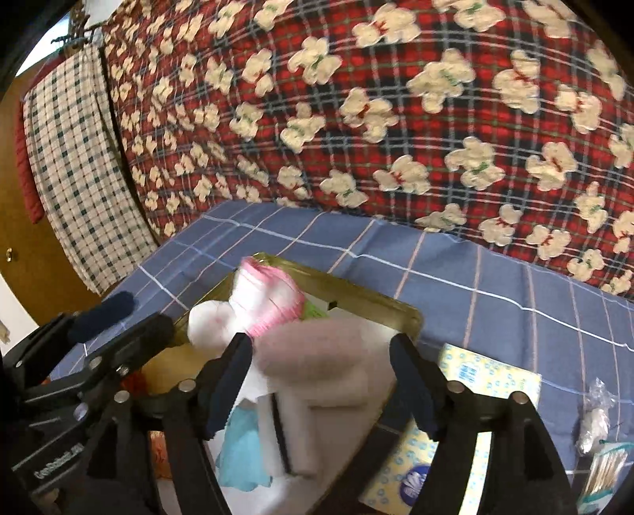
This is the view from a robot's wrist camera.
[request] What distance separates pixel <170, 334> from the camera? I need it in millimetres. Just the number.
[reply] 113
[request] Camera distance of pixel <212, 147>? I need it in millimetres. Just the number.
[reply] 432
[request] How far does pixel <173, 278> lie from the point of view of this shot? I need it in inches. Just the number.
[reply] 13.5
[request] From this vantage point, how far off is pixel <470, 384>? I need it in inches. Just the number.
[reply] 5.1
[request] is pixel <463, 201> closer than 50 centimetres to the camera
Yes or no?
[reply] Yes.
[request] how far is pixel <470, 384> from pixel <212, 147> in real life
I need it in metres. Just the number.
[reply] 0.562
